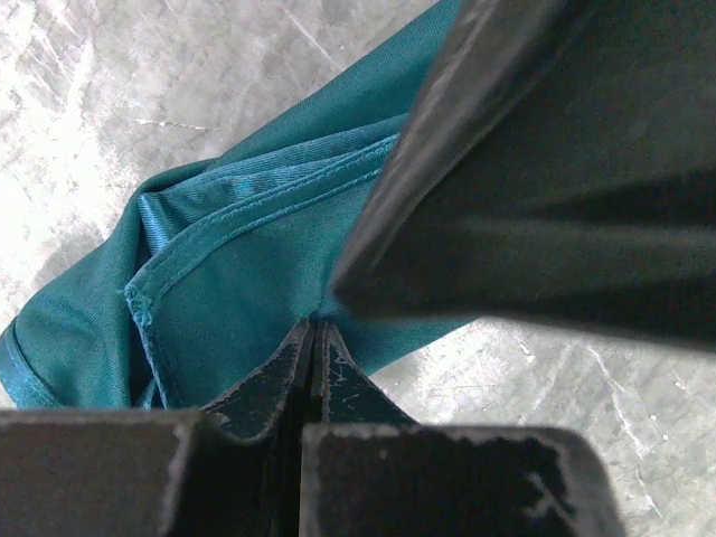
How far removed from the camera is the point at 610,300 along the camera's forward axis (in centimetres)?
7.4

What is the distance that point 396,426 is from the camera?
0.111ft

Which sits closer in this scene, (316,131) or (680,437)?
(316,131)

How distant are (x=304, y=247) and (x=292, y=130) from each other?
3.4 cm

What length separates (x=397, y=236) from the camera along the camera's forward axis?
0.07 metres

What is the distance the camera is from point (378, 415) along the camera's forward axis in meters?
0.08

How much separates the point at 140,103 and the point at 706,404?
20.6 cm

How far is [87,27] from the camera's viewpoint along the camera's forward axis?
0.448 feet

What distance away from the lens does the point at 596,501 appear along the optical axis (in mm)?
31

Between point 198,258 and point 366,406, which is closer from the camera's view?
point 366,406

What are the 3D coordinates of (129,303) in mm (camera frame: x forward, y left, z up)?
(129, 63, -10)

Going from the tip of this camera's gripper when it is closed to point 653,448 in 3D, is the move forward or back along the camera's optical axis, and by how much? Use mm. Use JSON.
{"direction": "forward", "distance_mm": 19}

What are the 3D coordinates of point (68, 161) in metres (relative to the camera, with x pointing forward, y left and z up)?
(0.145, 0.090, 0.033)

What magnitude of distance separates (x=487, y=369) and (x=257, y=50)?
0.12 metres

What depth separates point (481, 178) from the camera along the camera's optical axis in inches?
2.44

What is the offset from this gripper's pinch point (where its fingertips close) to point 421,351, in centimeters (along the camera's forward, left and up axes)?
(1.1, -3.3, -0.9)

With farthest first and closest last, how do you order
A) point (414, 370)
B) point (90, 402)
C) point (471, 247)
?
point (414, 370) → point (90, 402) → point (471, 247)

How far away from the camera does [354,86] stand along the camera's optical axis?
13.5 centimetres

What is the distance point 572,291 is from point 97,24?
145mm

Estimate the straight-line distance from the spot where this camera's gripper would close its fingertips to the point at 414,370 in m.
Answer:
0.04

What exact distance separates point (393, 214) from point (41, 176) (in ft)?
0.43

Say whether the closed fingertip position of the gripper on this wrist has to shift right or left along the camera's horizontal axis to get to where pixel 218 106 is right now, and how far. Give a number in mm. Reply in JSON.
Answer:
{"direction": "left", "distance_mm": 29}

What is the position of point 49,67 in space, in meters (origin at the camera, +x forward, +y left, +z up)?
(0.139, 0.092, 0.060)

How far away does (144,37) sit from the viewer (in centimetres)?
13.7

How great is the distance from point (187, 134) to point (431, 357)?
10.4 cm

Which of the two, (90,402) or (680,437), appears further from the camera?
(680,437)

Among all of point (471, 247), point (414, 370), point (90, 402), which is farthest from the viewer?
point (414, 370)
